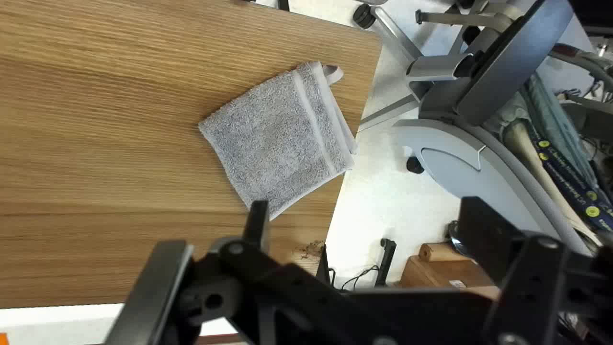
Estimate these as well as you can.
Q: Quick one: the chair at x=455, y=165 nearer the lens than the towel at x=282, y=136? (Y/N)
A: N
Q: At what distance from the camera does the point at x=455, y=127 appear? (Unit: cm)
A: Roughly 63.9 cm from the viewpoint.
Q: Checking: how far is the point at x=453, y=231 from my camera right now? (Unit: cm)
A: About 153.8 cm.
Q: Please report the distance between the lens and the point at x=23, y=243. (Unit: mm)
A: Around 454 mm.
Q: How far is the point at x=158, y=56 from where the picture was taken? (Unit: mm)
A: Estimated at 405 mm.
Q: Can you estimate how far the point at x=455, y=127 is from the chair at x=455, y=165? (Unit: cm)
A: roughly 7.8 cm
